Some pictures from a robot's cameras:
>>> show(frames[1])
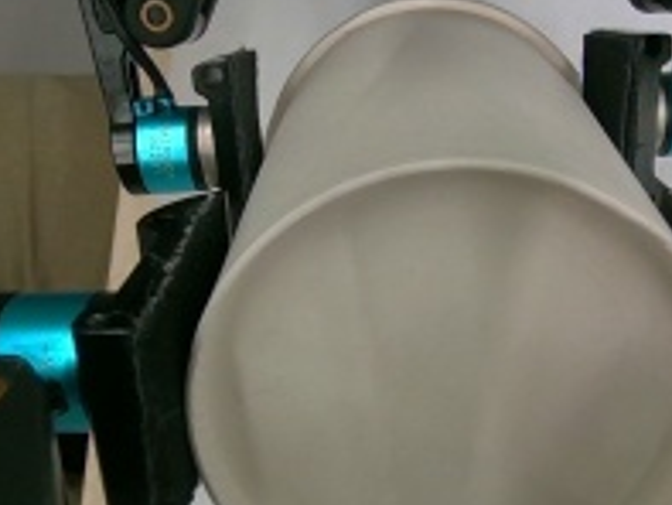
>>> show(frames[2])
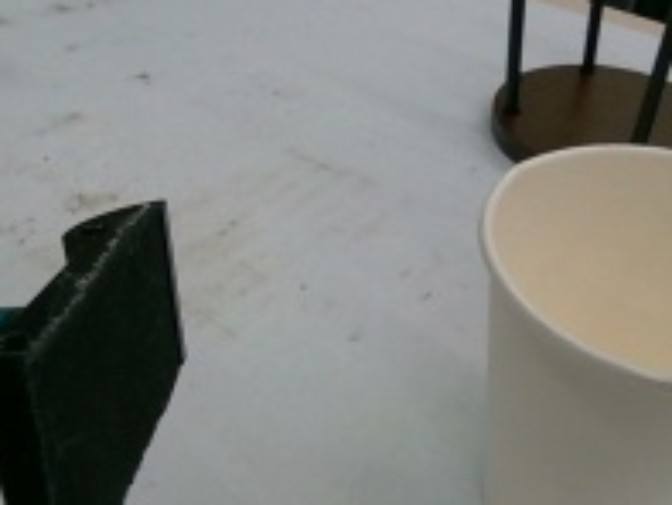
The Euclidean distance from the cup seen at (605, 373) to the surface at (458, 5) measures 40.5 centimeters.
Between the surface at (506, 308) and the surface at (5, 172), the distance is 26.6 centimeters.
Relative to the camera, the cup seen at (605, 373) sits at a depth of 12.3 centimeters.
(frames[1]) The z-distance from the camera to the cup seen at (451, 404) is 7.5 centimeters.
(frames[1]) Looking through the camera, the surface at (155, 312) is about 7.7 centimeters away.
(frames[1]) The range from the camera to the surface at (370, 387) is 7.5 centimeters.
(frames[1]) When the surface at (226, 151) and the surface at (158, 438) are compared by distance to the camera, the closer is the surface at (158, 438).
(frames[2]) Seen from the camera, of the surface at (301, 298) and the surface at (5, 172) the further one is the surface at (5, 172).
